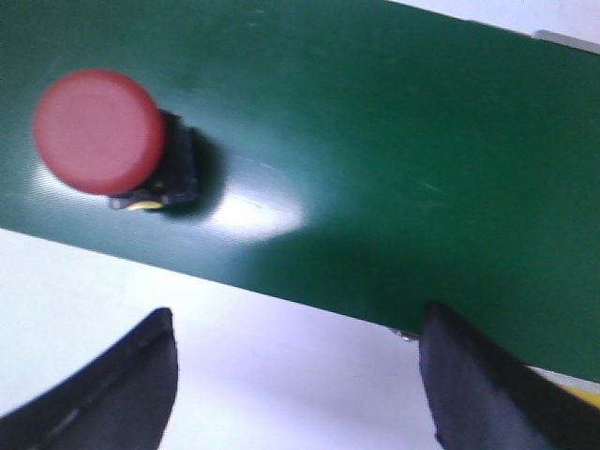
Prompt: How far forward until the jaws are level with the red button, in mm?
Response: Approximately 34 millimetres.

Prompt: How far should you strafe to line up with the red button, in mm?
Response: Left by 60 millimetres.

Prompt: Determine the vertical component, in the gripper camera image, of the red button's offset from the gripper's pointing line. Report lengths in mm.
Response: Up by 46 millimetres.

